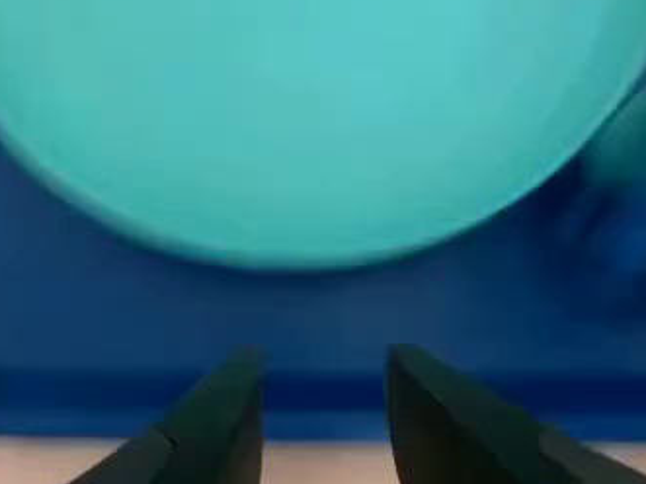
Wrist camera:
For the next grasp on the tray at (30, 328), shift left or shift right? Answer: left
What is the projected distance from the fingertips to the tray along the approach direction (cm)? No need to be exact. Number only. Answer: 11
